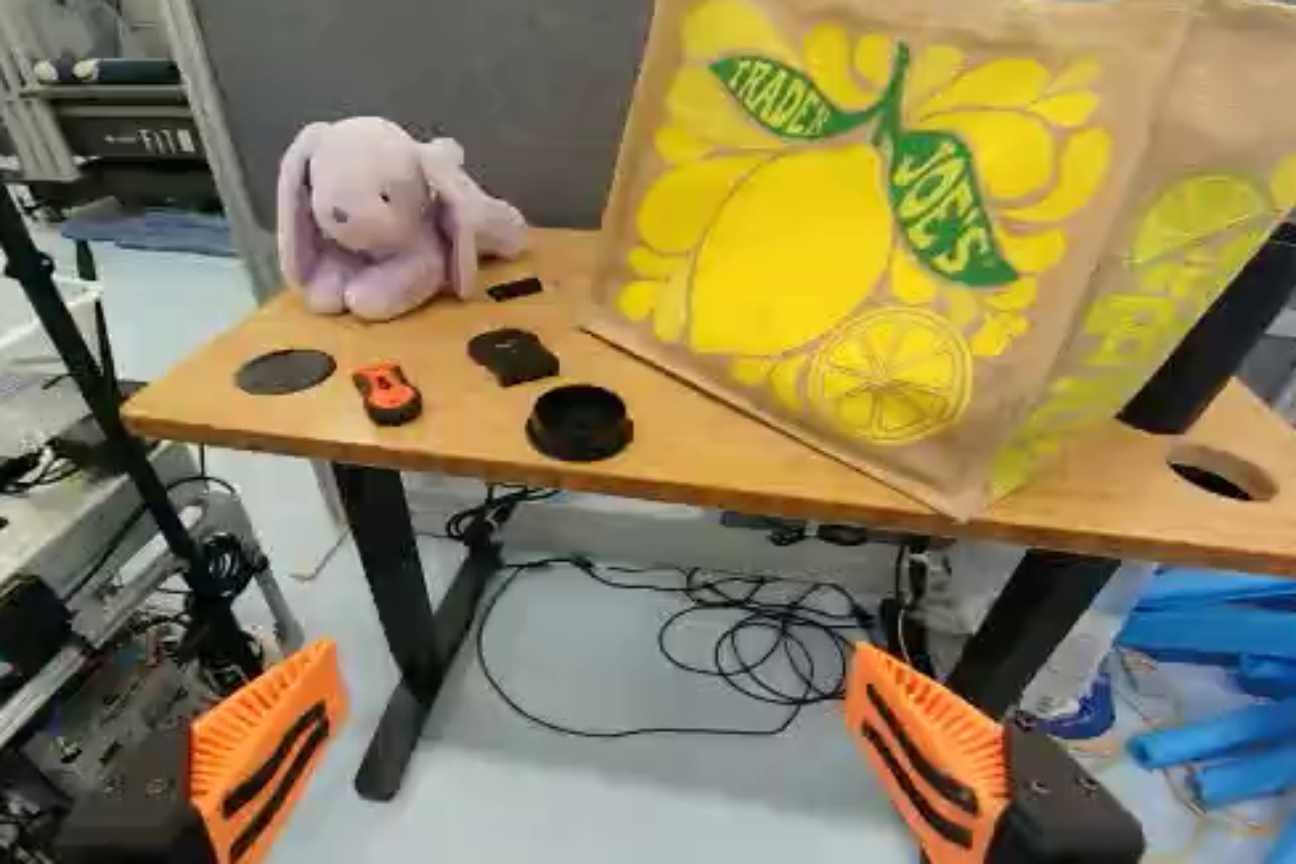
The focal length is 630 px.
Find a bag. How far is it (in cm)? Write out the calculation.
Pixel: (920, 218)
Endpoints: (625, 147), (1225, 281)
Size in the image = sqrt((1225 - 625)^2 + (281 - 147)^2) = 615 px
Actual size ≈ 44.4 cm
Depth = focal length * actual size / size in the image = 630 * 44.4 / 615 = 45.5 cm
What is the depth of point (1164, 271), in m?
0.345
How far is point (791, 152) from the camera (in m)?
0.505
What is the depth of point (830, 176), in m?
0.489
